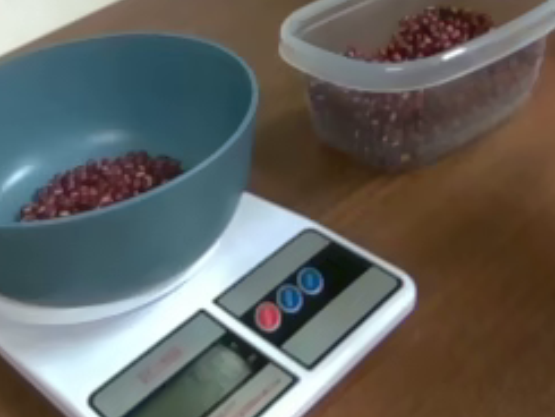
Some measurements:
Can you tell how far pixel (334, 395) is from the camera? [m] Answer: 0.315 meters
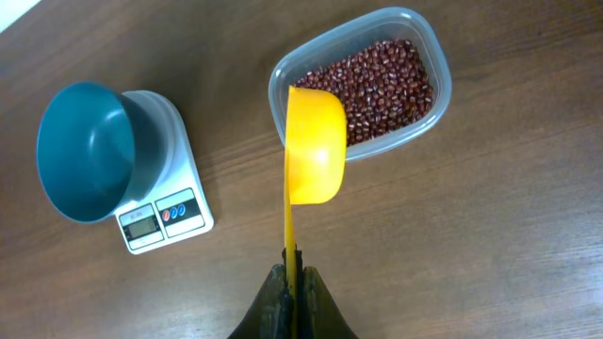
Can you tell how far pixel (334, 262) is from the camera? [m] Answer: 0.361 meters
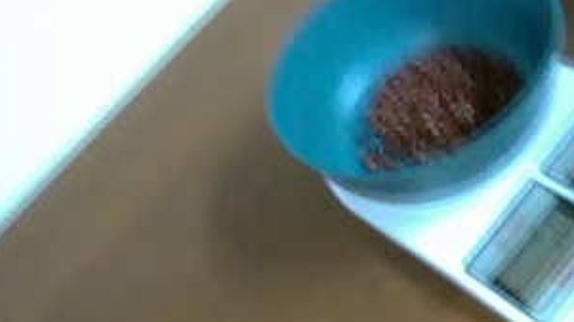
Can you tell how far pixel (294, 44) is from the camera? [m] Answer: 0.399 meters
